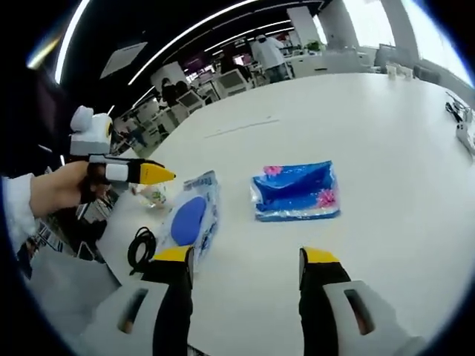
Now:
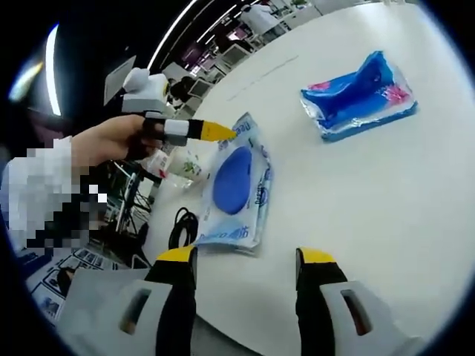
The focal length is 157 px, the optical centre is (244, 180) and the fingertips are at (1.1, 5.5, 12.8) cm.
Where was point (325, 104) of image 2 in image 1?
[266, 193]
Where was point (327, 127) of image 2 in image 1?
[261, 211]
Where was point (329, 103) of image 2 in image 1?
[269, 193]
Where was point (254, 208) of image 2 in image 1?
[198, 249]
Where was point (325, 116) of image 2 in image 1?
[264, 200]
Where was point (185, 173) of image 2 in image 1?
[152, 198]
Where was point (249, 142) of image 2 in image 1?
[207, 195]
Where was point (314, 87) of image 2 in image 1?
[269, 169]
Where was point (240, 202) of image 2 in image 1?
[189, 240]
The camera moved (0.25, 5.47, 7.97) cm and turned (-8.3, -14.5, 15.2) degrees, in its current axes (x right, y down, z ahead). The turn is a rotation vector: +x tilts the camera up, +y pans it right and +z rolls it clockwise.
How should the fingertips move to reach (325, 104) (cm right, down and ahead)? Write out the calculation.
Same point in image 1: (266, 193)
Lens distortion: too large to triangulate
Estimated depth ~ 14.9 cm
Right of the camera ~ 9.4 cm
Down from the camera ~ -8.8 cm
Offset = (right, down, depth) - fingertips = (9.4, -8.8, 14.9) - (1.1, 5.5, 12.8) = (8.3, -14.3, 2.1) cm
Is that point where the fingertips would close? no
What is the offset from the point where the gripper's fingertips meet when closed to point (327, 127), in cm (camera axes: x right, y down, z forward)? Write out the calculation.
Same point in image 1: (261, 211)
Lens distortion: too large to triangulate
Estimated depth ~ 14.8 cm
Right of the camera ~ 9.2 cm
Down from the camera ~ -5.8 cm
Offset = (right, down, depth) - fingertips = (9.2, -5.8, 14.8) - (1.1, 5.5, 12.8) = (8.1, -11.3, 2.0) cm
Is that point where the fingertips would close? no
